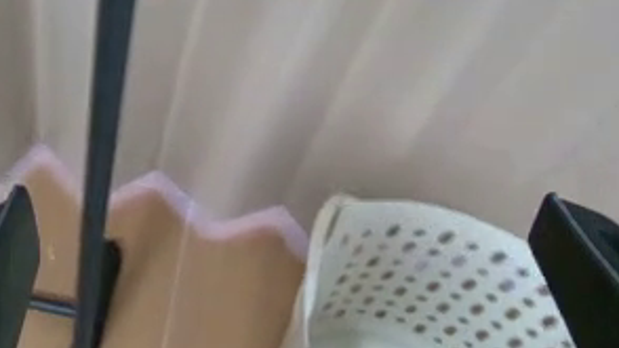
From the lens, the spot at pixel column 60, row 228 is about 0.98 m away.
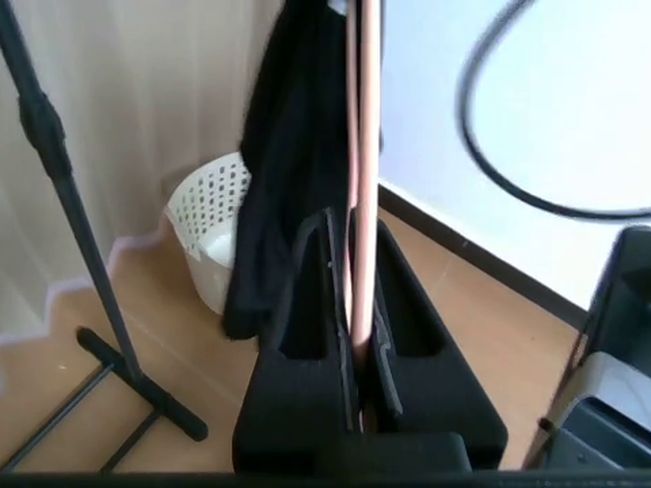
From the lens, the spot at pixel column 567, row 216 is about 1.26 m away.
